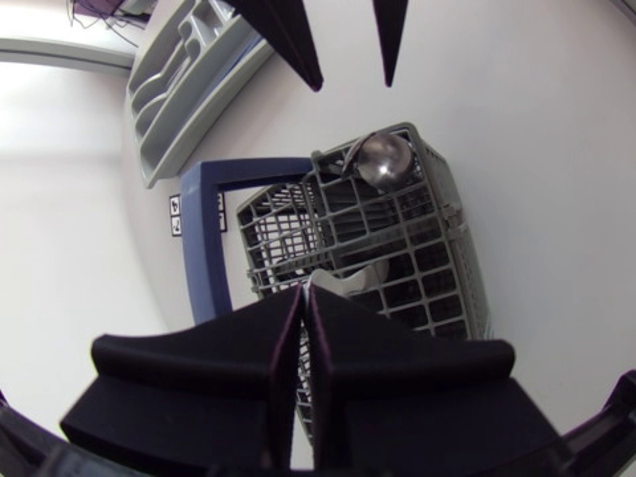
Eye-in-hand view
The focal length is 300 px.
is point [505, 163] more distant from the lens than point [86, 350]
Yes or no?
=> no
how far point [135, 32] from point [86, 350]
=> 127.2 centimeters
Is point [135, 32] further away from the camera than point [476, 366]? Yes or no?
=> yes
